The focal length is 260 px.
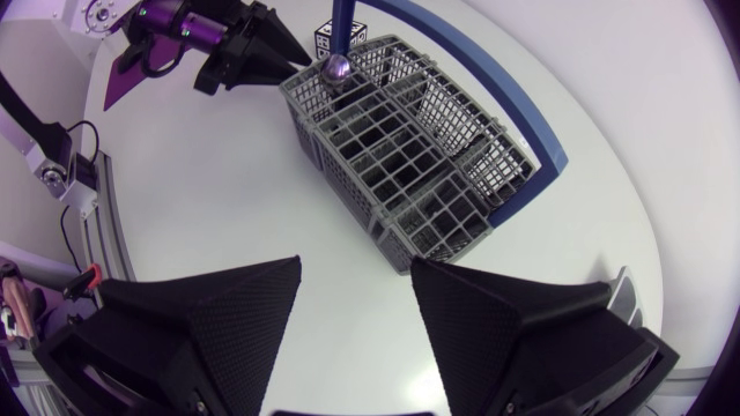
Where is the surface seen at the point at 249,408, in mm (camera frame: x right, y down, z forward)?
(-37, 73, 61)

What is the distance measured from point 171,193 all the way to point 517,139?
53.4 centimetres

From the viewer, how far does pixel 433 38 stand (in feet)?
0.425

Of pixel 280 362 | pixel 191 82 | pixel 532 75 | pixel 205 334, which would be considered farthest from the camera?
pixel 532 75

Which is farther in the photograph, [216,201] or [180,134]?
[180,134]

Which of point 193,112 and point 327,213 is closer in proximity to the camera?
point 327,213

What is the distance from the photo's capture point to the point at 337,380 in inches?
9.61

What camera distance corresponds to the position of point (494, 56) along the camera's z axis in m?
0.432

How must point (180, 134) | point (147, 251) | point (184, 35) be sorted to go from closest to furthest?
point (184, 35)
point (147, 251)
point (180, 134)

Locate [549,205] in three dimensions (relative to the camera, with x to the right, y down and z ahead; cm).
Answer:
(29.1, 1.6, 32.6)

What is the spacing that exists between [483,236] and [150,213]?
16.64 inches

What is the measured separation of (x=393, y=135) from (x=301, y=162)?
0.510ft

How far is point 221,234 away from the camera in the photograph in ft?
0.970

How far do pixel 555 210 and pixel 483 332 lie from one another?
1.246 ft

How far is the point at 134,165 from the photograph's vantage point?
32.2 centimetres

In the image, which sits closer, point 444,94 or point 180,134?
point 444,94

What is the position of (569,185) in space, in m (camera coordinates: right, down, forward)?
(0.354, -0.016, 0.340)

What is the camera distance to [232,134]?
34.4 centimetres

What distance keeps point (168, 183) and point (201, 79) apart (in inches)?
8.25

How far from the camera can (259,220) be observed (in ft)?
0.999

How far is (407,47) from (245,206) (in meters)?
0.269

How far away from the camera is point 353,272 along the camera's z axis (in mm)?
289

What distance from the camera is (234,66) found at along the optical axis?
19.5 cm
